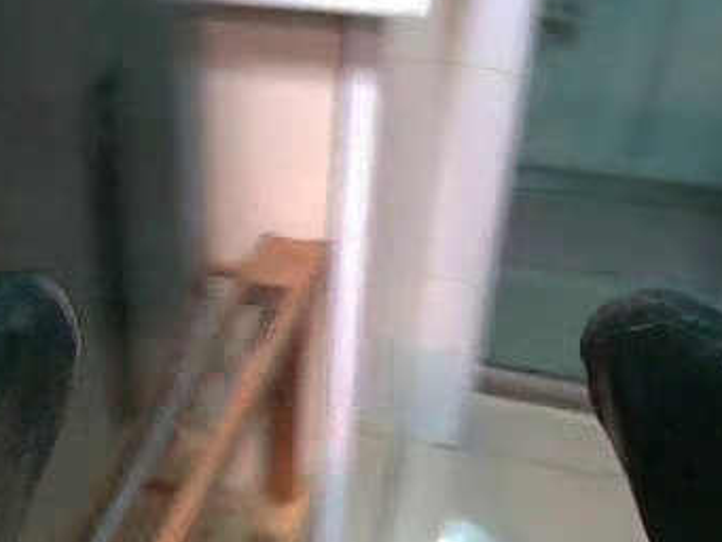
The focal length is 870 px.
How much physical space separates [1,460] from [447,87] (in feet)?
2.91

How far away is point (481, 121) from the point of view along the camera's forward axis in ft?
3.12

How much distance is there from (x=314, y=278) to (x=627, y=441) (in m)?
0.36

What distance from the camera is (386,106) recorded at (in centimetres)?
44.7

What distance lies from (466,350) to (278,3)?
0.79 metres

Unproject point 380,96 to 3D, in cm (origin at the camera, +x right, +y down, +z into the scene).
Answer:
(0.9, -8.7, 43.0)

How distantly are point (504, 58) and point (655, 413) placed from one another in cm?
86.2

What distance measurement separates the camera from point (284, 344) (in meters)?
0.44

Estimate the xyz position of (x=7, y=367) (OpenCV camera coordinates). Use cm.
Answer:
(-3.2, 0.9, 7.6)

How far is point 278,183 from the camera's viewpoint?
17.85 inches

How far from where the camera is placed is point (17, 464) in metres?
0.08

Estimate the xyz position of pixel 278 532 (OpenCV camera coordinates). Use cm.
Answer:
(-5.4, 16.9, 56.3)

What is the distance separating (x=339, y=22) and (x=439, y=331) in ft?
2.44

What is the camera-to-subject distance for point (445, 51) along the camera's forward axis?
35.83 inches

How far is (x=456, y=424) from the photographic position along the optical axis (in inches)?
46.97

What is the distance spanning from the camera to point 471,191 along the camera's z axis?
996 millimetres

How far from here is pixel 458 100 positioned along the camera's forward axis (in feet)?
3.07
